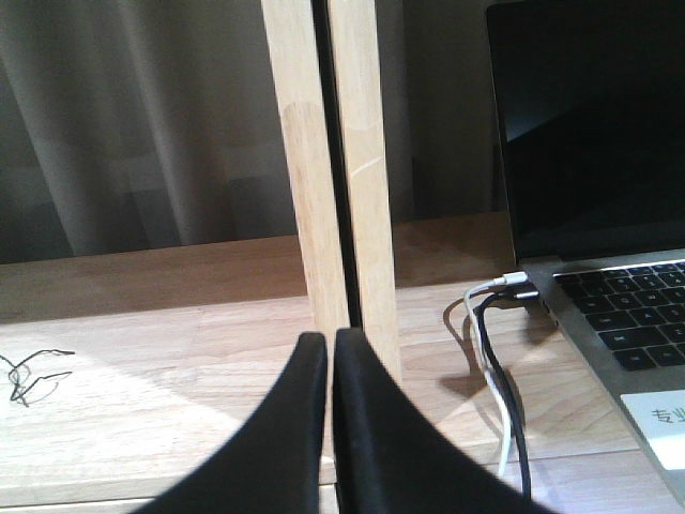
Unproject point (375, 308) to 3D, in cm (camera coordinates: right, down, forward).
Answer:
(2.3, 3.7, 26.2)

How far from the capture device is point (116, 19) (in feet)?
1.881

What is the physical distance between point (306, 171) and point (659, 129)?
35.6 cm

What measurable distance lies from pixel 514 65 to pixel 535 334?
0.720ft

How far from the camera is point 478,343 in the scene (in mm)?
357

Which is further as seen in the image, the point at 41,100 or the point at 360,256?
the point at 41,100

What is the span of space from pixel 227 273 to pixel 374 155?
1.042 feet

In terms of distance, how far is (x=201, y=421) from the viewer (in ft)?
1.114

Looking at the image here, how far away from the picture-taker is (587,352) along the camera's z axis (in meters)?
0.337

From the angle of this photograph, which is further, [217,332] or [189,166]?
[189,166]

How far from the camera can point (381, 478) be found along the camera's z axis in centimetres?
6.5

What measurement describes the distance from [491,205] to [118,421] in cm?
46.6

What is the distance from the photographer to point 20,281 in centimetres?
55.1

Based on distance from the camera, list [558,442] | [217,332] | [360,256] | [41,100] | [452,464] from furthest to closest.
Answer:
[41,100], [217,332], [558,442], [360,256], [452,464]

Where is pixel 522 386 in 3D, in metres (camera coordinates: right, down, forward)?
(0.121, 0.095, 0.335)

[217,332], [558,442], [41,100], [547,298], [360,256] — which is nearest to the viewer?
[360,256]

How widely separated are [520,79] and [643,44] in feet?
0.333

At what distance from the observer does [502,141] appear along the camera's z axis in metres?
0.443

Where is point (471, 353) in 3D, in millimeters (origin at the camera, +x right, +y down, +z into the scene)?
(98, 82, 367)

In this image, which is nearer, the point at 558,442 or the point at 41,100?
the point at 558,442

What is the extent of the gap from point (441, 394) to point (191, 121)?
16.97 inches

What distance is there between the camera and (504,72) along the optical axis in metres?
0.441

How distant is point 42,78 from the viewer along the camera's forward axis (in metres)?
0.578
